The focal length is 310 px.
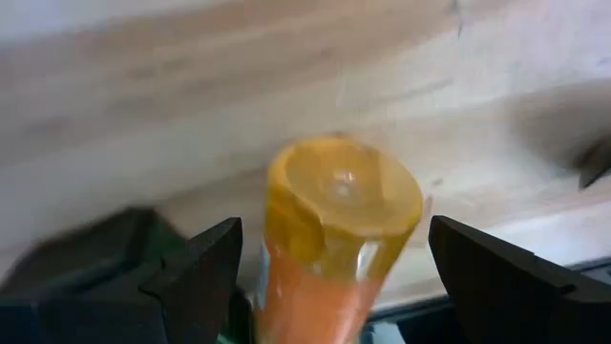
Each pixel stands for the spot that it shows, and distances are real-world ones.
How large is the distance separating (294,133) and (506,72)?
0.073 meters

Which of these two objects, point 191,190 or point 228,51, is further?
point 191,190

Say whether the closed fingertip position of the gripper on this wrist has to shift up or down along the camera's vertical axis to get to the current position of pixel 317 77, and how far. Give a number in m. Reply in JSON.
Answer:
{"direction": "up", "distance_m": 0.048}

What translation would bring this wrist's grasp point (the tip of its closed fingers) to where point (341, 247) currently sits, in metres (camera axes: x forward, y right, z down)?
(-0.029, -0.002, 0.000)

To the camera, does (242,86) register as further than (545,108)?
No

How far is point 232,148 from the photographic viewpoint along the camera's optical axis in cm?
10.4

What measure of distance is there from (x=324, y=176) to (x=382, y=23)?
46mm

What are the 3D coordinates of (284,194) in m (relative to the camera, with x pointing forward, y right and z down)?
(0.084, -0.007, 0.005)

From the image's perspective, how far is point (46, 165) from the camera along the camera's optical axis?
97 millimetres

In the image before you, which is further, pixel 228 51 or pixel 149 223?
pixel 149 223

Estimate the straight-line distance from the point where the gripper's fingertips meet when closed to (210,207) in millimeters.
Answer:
49

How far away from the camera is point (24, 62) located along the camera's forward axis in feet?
0.255

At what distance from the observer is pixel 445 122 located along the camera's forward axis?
4.36 inches

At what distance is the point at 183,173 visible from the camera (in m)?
0.107

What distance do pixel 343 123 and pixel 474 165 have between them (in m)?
0.063

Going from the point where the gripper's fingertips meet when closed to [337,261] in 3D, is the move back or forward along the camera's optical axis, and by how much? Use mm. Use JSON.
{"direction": "back", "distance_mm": 27}

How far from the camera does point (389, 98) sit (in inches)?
3.98

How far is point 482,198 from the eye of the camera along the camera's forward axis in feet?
0.464

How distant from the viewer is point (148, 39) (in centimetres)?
7.9

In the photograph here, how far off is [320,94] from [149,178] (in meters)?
0.065

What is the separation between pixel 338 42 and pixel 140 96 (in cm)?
5.8

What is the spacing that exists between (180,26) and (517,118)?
118 millimetres

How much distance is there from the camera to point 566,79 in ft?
0.353

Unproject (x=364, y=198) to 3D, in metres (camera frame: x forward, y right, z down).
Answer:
(0.088, 0.016, 0.007)

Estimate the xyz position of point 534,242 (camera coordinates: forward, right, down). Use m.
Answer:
(0.175, 0.129, 0.038)
